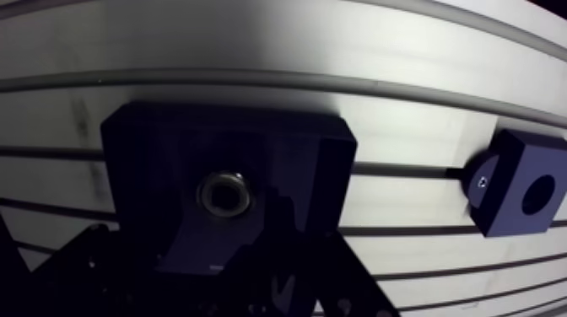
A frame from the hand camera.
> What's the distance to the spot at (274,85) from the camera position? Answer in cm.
16.9 centimetres
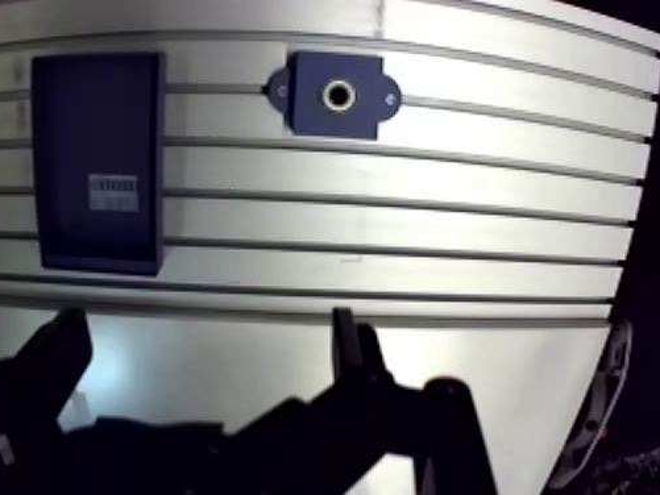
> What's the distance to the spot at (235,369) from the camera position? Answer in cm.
53.0 centimetres
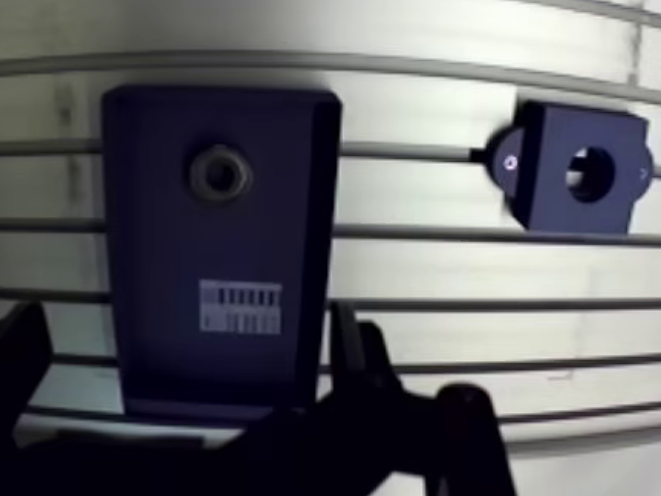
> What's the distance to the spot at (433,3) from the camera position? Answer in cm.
30.4 centimetres
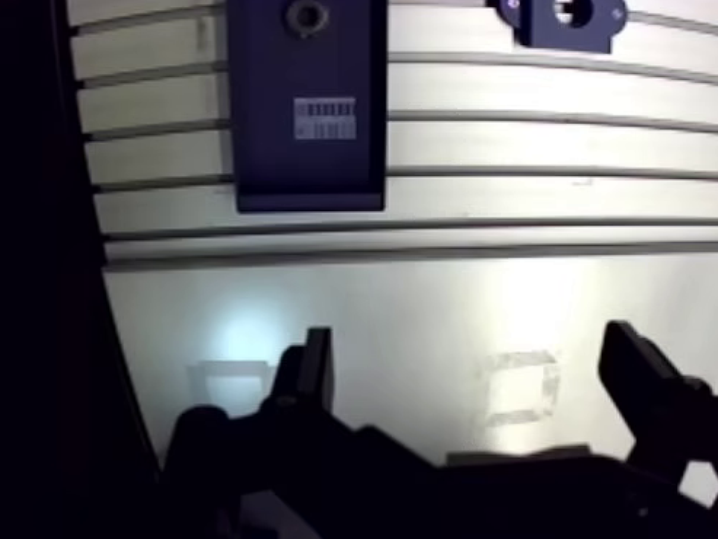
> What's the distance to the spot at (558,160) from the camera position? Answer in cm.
48.0 centimetres
